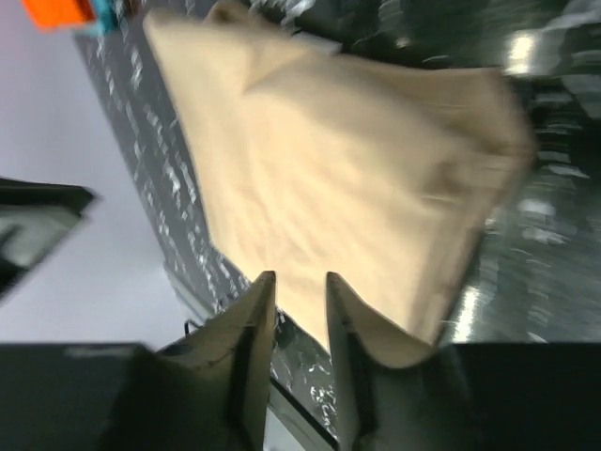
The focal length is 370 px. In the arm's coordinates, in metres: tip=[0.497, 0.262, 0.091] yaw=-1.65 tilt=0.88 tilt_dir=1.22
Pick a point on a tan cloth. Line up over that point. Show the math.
Tan cloth: pixel (363, 169)
Spot straight below the gripper: (380, 227)
Error right in the image ≈ -0.015 m
Error up in the image ≈ 0.024 m
Image right, in the arm's axes = (cos(yaw), sin(yaw)) = (cos(-1.65), sin(-1.65)) = (-0.079, -0.997)
Image up, in the arm's axes = (-sin(yaw), cos(yaw)) = (0.997, -0.079)
Move = error right * image right + error up * image up = -0.015 * (-0.079, -0.997) + 0.024 * (0.997, -0.079) = (0.025, 0.013) m
Target = tip + move = (0.497, 0.262) + (0.025, 0.013) = (0.522, 0.275) m
Length of the move = sqrt(0.025^2 + 0.013^2) = 0.028 m
Lined up before moving (within 0.02 m)? 0.028 >= 0.02, so no
